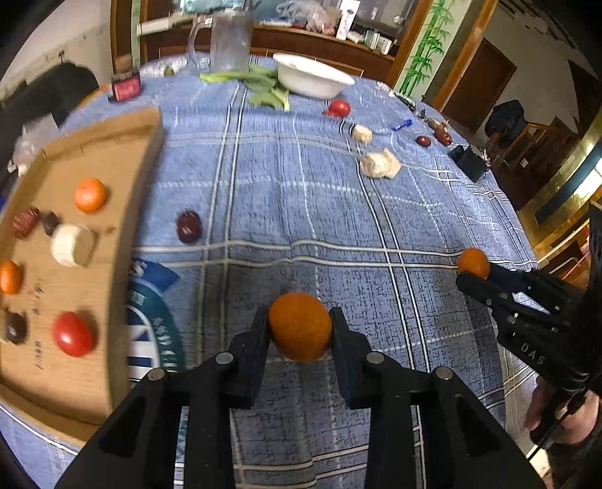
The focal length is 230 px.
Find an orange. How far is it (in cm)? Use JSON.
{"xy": [300, 326], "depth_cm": 9.9}
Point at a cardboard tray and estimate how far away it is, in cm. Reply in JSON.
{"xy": [123, 181], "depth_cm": 17.3}
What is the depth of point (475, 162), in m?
0.31
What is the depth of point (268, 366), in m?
0.13
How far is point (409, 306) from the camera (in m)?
0.17
